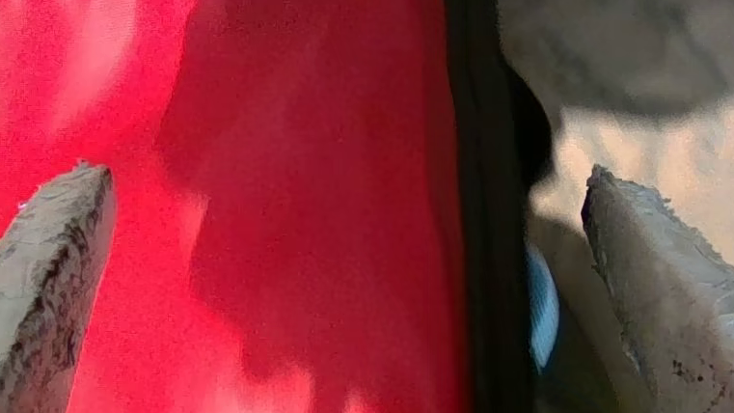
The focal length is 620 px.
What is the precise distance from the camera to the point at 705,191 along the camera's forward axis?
0.219m

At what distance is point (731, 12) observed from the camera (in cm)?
18.7

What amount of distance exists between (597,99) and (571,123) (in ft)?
0.035

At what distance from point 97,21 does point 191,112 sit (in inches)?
1.79

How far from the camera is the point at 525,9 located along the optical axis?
7.53 inches

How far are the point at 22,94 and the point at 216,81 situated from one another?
0.255ft

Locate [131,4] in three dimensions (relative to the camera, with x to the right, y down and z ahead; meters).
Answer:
(-0.082, -0.070, 0.209)

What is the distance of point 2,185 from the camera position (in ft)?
0.746

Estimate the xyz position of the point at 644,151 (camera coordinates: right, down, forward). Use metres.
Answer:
(0.090, -0.018, 0.213)

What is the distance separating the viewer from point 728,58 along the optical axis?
0.638ft

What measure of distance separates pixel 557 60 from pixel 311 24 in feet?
0.258

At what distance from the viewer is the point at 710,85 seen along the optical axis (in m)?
0.199

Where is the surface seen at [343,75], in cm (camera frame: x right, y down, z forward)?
(-0.8, -4.3, 20.6)

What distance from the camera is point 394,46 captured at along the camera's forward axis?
202mm

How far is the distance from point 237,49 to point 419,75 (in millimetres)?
64

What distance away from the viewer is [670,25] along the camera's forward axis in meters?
0.190

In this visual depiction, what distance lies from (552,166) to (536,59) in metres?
0.038

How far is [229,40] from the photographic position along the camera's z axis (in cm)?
21.2
